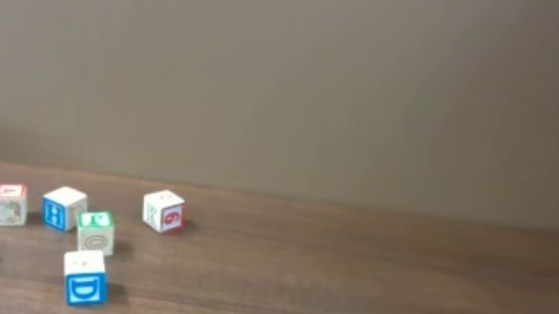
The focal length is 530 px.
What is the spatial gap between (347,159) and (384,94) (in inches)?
3.29

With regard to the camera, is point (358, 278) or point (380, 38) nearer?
point (358, 278)

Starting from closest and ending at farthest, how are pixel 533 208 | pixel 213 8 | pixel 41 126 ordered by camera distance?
pixel 213 8, pixel 41 126, pixel 533 208

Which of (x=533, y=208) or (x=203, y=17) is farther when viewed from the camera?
(x=533, y=208)

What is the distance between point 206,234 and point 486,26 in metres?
0.354

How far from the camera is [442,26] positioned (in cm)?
57.3

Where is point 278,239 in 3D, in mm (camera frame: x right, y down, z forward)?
(-2, 82, 524)

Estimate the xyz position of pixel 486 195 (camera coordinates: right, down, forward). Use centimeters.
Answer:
(23.9, 4.6, 64.1)

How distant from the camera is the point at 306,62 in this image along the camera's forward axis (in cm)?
58.0

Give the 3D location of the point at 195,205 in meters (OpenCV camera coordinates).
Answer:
(-0.092, 0.053, 0.569)

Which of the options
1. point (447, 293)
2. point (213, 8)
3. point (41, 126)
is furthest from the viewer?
point (41, 126)

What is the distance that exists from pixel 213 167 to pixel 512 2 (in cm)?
35.5

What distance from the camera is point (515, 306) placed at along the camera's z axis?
1.549 feet

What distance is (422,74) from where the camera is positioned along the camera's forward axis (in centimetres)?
58.9

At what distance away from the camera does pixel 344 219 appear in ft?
1.922

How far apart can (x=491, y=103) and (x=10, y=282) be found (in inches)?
20.08

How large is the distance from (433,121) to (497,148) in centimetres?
8.0

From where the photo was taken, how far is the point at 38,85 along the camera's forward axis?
1.898 feet

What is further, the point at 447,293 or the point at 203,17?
the point at 203,17

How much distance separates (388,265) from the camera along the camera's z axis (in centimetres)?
50.7

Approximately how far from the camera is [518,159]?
62.6 cm

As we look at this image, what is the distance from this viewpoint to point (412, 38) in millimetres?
575

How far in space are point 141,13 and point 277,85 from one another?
16.2 centimetres
